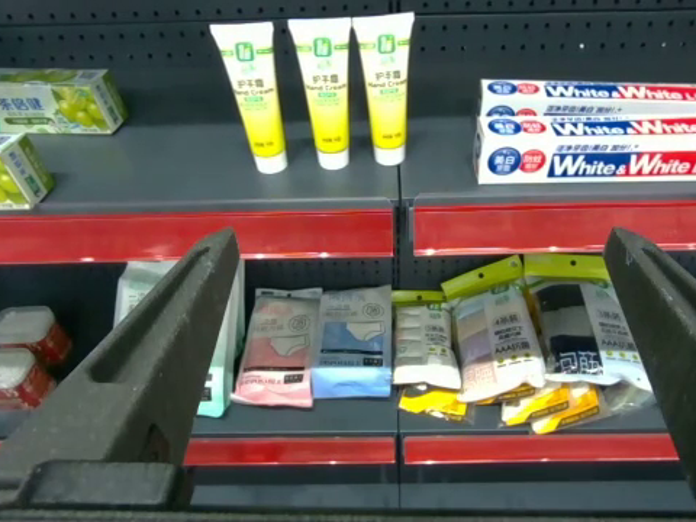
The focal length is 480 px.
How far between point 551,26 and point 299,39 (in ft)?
1.177

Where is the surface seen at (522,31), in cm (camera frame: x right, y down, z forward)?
(20.9, -27.4, 55.7)

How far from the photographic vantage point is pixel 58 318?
2.887 feet

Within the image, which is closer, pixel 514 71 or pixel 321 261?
pixel 514 71

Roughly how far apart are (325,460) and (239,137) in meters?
0.482

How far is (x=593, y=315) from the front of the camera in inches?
25.65

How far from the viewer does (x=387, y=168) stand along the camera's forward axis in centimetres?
41.8

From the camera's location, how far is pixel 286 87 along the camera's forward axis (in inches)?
21.93

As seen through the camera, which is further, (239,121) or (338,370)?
(338,370)

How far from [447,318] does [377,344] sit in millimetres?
131

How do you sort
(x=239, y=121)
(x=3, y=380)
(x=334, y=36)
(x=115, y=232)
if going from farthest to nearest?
(x=3, y=380), (x=239, y=121), (x=115, y=232), (x=334, y=36)

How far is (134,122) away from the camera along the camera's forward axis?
0.516 m

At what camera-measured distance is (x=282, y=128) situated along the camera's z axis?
1.330ft

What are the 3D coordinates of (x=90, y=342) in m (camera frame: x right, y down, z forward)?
(-0.433, 0.139, 0.844)

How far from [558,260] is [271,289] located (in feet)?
1.607

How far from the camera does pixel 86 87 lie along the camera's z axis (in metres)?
0.466

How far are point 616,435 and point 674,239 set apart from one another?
0.391 m

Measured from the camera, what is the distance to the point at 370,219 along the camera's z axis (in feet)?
1.249

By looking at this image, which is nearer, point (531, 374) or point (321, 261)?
point (531, 374)

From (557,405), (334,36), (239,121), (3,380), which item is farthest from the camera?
(3,380)

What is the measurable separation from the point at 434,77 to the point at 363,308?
0.382 meters

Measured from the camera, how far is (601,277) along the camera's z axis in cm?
70.9

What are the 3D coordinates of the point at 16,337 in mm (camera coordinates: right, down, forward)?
(-517, 120, 792)
